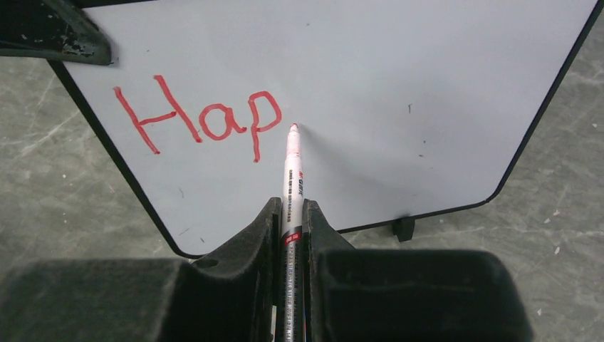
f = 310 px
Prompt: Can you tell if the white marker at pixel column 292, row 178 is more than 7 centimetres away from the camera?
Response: Yes.

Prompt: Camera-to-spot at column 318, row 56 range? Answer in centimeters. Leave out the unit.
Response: 17.3

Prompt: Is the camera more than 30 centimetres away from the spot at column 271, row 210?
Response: No.

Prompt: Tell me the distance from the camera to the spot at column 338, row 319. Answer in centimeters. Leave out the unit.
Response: 3.2

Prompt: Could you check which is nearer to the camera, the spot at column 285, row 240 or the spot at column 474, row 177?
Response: spot at column 285, row 240

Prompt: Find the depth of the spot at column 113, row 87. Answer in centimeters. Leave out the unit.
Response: 16.6

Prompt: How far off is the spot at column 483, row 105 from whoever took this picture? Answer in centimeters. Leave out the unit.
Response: 21.6

